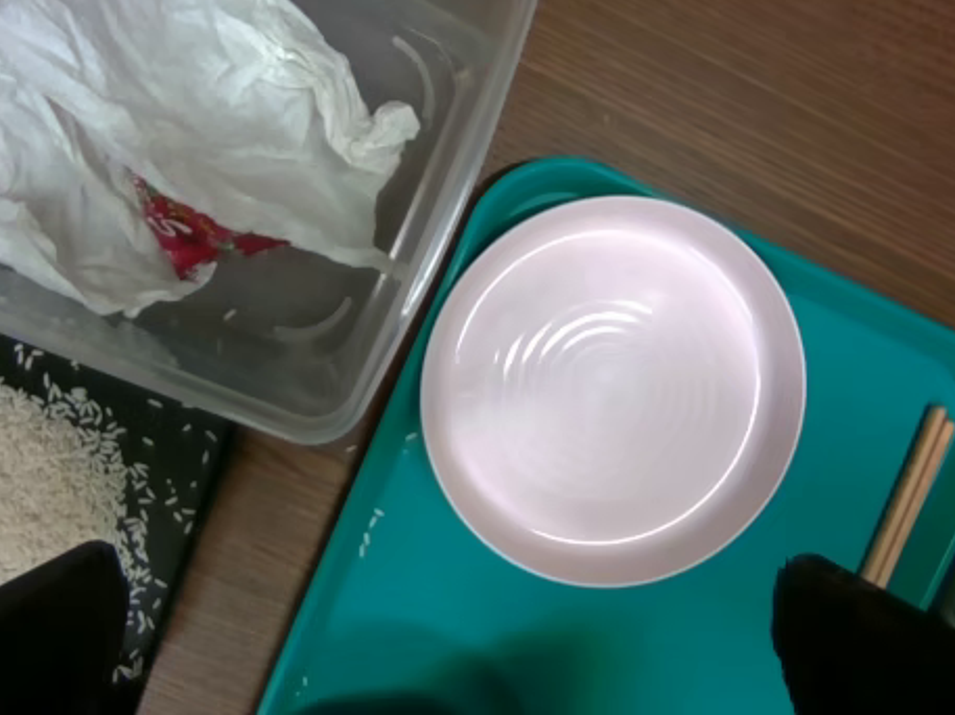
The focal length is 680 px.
1. My fingers vs the teal tray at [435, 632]: how far apart, left to right, in inches?
I'd say 0.4 in to the left.
2. How far forward along the gripper's axis does the teal tray sit relative to the gripper's fingertips, in inches?
Estimated 6.8 in.
3. Up or down from the gripper's aim in the wrist cam: how far to the teal tray, in inches?
Nudge it 8.3 in down.
